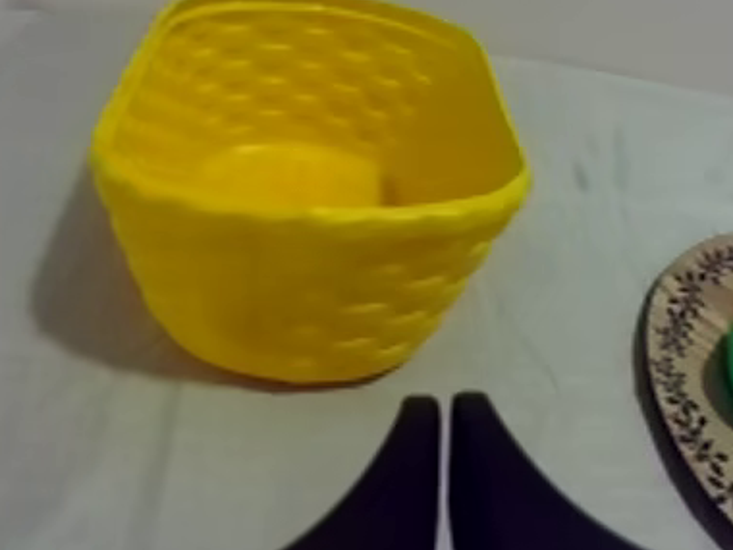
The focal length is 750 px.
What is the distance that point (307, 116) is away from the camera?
0.495 m

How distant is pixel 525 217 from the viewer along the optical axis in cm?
48.7

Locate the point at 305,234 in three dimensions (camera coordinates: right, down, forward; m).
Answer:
(-0.023, -0.015, 0.277)

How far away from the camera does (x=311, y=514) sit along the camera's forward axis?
1.008 feet

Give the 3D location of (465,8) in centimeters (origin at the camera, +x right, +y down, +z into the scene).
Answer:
(8.9, -24.5, 65.3)

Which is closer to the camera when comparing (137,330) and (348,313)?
(348,313)

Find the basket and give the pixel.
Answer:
[307, 190]

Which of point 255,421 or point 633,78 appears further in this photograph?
point 633,78

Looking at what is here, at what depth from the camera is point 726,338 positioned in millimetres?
411

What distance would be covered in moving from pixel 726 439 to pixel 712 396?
30 millimetres

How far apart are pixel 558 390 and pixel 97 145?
25.3 cm

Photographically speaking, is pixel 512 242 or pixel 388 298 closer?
pixel 388 298

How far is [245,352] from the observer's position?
0.334 meters

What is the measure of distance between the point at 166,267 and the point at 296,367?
0.077 m

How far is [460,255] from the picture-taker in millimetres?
309

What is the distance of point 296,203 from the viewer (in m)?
0.463

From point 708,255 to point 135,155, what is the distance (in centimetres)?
36.5

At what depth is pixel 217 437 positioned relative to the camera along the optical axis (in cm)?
33.0
